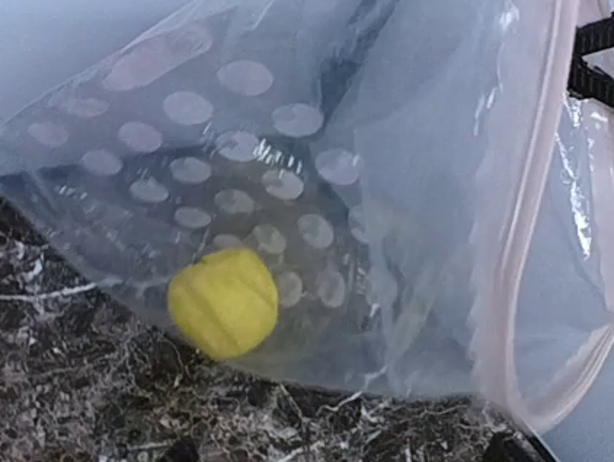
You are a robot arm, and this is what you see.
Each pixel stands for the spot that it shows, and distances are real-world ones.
distance from the spot at <156, 311> to the spot at <204, 405> is roughly 9 centimeters
Checking the spot at <21, 341> against the spot at <156, 311>, the one with less depth is the spot at <21, 341>.
Looking through the camera, the spot at <204, 405> is about 39 centimeters away.
The spot at <137, 28> sits 43 centimeters from the camera.
Judging by eye, the spot at <99, 373> is 36 centimeters from the camera.
The 3D distance between the spot at <89, 446> and the spot at <99, 373> comes to 6 centimeters.
